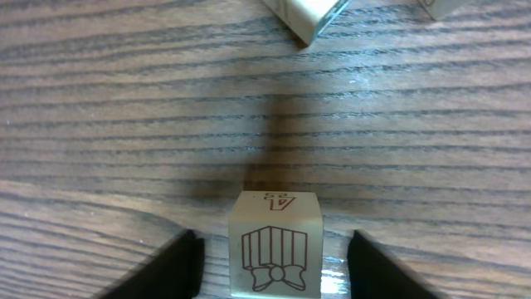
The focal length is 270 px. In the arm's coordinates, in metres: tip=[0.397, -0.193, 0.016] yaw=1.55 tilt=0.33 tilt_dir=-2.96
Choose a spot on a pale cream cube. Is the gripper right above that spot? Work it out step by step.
Pale cream cube: pixel (274, 257)
Where the gripper would land: (263, 245)
Gap right in the image ≈ 0.004 m
Gap up in the image ≈ 0.001 m
Image right, in the arm's axes = (cos(yaw), sin(yaw)) = (cos(1.55), sin(1.55)) = (0.021, 1.000)
Image up, in the arm's axes = (-sin(yaw), cos(yaw)) = (-1.000, 0.021)
Move = gap right · image right + gap up · image up = 0.004 · (0.021, 1.000) + 0.001 · (-1.000, 0.021) = (-0.001, 0.004) m
New position = tip + move = (0.397, -0.193) + (-0.001, 0.004) = (0.396, -0.189) m
Distance to move = √((-0.001)² + 0.004²) = 0.004 m
Lined up (within 0.02 m)? 0.004 < 0.02, so yes
